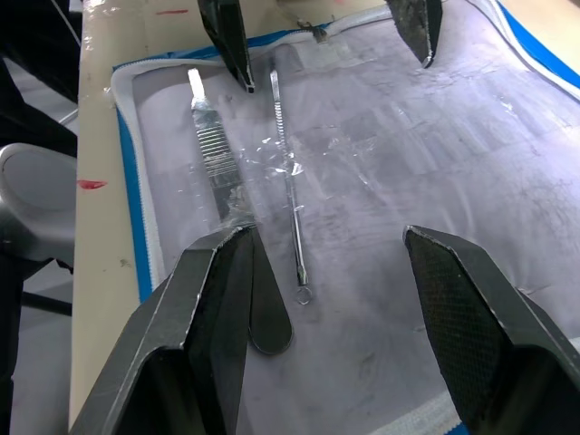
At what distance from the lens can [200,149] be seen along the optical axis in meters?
0.127

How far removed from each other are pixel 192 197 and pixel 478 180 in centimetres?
9.6

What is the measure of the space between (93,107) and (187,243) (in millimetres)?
80

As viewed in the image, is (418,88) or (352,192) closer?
(352,192)

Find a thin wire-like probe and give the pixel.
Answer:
[290, 182]

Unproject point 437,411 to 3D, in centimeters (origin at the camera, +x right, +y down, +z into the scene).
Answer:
(3.5, 4.8, 8.5)

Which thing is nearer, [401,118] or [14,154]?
[401,118]

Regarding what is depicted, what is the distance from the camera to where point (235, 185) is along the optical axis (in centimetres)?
11.9

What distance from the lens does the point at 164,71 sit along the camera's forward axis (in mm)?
148

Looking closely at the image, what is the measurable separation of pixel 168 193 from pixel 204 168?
0.015 metres

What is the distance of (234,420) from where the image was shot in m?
0.064

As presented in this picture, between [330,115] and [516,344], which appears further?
[330,115]

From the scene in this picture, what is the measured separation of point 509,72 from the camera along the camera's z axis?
0.493ft

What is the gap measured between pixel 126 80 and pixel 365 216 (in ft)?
0.358

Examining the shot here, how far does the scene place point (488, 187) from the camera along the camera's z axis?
0.391ft

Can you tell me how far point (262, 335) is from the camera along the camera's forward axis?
95 mm

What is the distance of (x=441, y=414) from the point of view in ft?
0.277

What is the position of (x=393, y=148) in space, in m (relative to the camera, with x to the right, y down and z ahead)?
(0.037, -0.023, 0.128)
